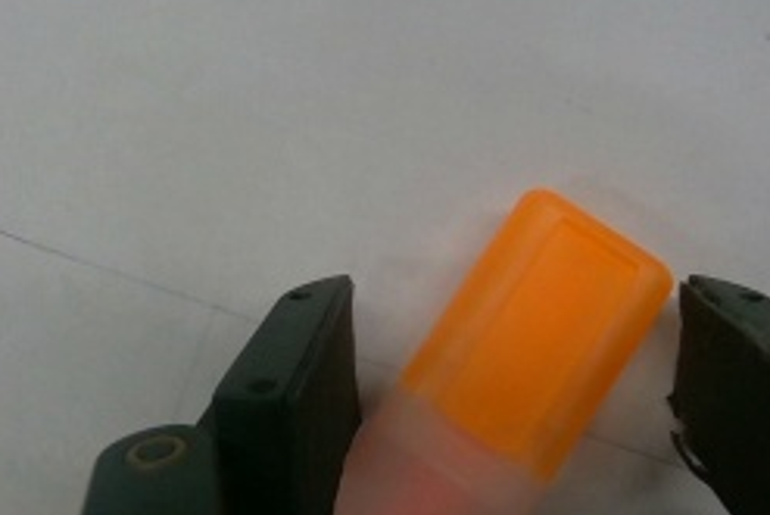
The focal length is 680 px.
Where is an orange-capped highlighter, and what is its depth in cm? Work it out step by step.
Location: (466, 441)
Edges: (381, 412), (528, 511)
Apparent span = sqrt((528 - 381)^2 + (511 - 412)^2) = 177 px
Physical span ≈ 2.4 cm
Depth = focal length * physical span / apparent span = 680 * 2.4 / 177 = 9.2 cm
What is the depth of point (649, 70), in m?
0.114
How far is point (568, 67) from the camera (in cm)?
11.4
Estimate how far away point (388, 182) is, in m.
0.112
